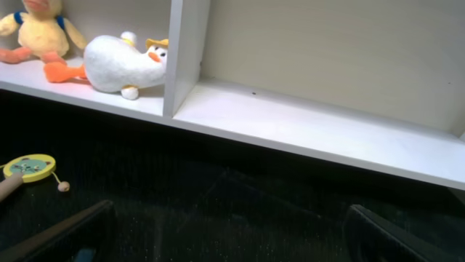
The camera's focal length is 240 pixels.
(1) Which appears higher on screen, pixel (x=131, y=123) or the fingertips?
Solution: Pixel (x=131, y=123)
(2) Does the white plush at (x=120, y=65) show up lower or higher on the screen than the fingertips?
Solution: Higher
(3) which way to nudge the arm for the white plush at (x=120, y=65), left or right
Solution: Left
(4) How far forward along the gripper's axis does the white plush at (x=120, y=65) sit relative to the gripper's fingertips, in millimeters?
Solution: 231 millimeters
